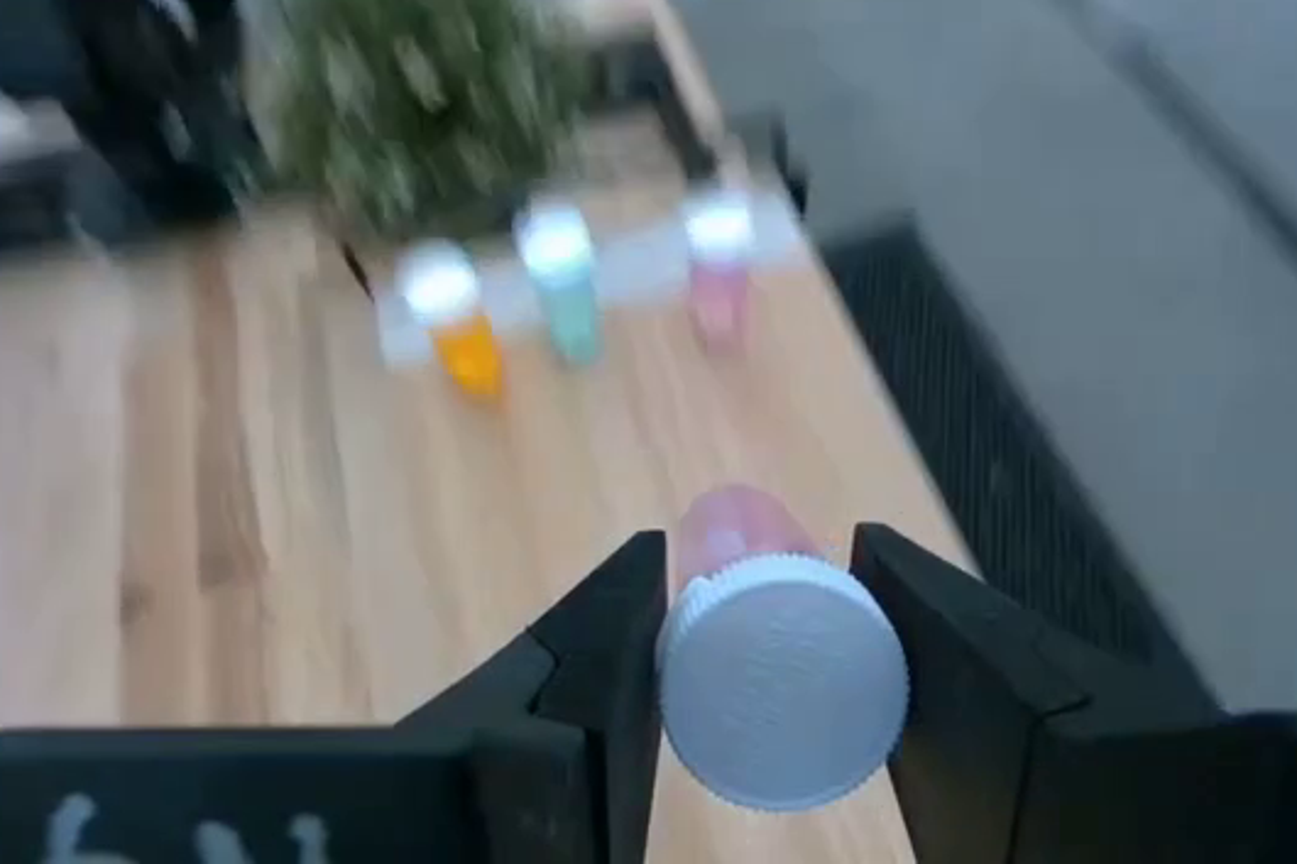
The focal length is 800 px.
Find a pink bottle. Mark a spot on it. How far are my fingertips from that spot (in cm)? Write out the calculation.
Where the fingertips would meet: pixel (752, 563), depth ≈ 10.9 cm
Pink bottle: pixel (772, 657), depth ≈ 8.3 cm
Ahead = object depth - fingertip depth = 8.3 - 10.9 = -2.6 cm
Right of the fingertips ≈ 0.0 cm
Down from the fingertips ≈ 0.6 cm
Distance = √(ahead² + right² + down²) = √((-2.6)² + 0.0² + 0.6²) = 2.7 cm
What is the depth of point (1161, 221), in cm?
168.3
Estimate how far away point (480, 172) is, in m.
0.403
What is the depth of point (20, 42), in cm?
44.2
